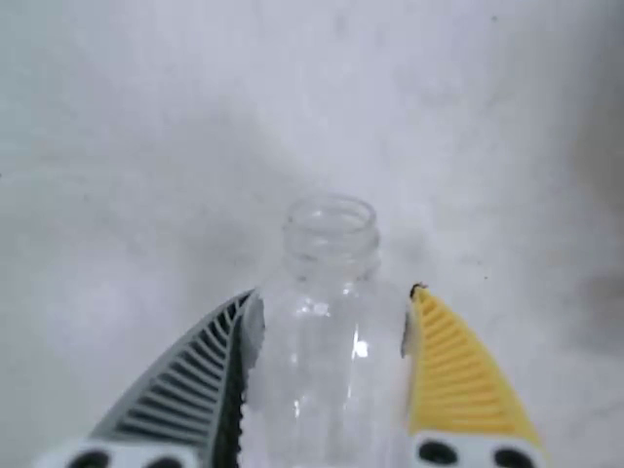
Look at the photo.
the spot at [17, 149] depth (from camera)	0.13 m
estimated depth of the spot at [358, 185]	0.13 m
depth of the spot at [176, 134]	0.13 m
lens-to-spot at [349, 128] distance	0.13 m
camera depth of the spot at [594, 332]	0.14 m
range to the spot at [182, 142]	0.13 m
